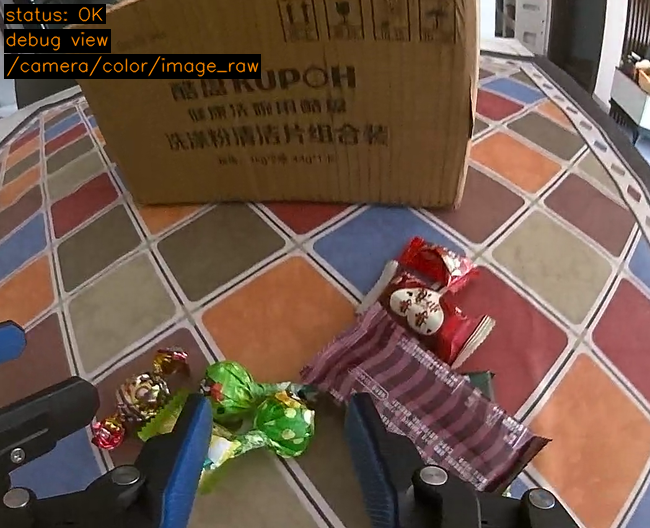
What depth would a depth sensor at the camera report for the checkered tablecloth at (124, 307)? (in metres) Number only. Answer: 0.204
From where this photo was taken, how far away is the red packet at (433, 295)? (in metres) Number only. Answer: 0.168
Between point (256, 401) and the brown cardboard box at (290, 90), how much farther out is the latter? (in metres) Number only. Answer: 0.036
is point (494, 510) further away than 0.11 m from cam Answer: No.
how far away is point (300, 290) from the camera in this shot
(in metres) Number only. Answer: 0.201
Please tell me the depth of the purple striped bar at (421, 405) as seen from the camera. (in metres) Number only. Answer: 0.133
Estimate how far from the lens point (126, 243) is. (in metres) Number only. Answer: 0.242
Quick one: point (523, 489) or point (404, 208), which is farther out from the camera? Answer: point (404, 208)
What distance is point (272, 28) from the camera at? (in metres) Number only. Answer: 0.156
